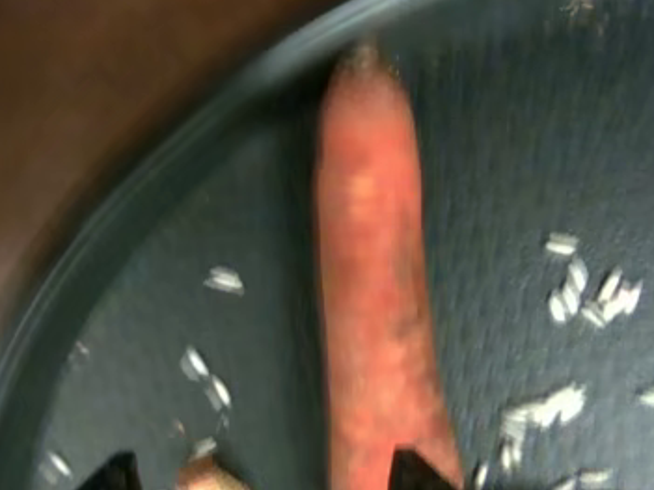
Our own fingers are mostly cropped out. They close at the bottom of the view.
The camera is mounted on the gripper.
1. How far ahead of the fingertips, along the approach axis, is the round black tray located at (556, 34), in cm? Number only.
6.1
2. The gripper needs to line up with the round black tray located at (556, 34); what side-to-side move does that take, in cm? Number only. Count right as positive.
5.9
